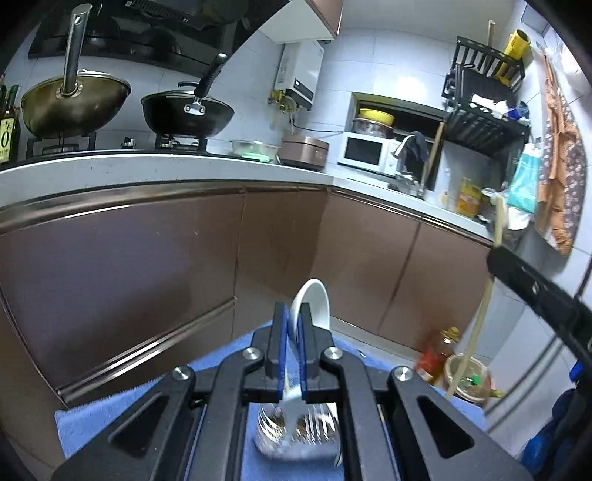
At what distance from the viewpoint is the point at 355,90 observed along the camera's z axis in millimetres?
1322

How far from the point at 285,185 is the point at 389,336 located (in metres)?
0.924

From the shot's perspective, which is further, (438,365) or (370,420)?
(438,365)

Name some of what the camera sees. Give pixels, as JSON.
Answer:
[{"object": "white ceramic spoon", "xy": [313, 307]}, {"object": "blue towel", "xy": [92, 422]}, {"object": "clear utensil holder", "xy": [296, 436]}]

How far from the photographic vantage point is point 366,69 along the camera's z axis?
1229mm

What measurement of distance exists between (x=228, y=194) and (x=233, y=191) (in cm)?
1.4

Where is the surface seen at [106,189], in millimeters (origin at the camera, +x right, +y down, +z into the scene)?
(-275, -88, 243)

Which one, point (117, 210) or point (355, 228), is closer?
point (117, 210)

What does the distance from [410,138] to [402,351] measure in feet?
3.878

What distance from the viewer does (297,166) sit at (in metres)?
1.387

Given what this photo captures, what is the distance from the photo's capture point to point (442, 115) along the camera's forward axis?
3.722 ft

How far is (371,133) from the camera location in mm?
1390

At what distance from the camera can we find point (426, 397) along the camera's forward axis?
0.050 m

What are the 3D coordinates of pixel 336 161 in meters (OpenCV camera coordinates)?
(0.315, -0.627, 1.525)

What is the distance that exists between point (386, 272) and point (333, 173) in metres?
0.879

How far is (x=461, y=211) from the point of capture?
3.664 feet

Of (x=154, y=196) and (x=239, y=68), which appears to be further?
(x=239, y=68)

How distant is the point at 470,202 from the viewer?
1070mm
